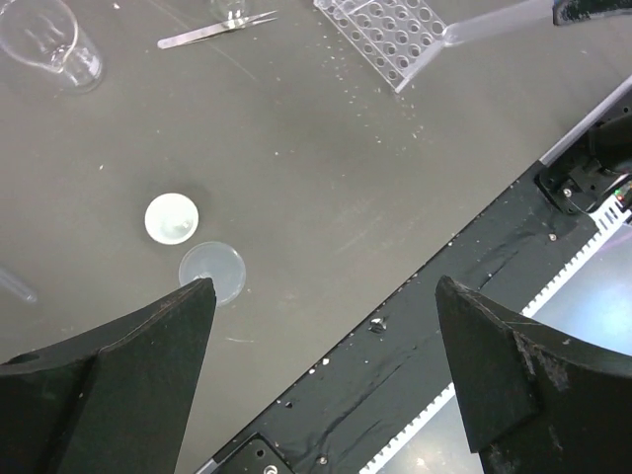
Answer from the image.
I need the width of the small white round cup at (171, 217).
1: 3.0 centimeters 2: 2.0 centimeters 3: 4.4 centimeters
3

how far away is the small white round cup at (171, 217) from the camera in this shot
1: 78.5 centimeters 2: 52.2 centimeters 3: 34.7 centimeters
3

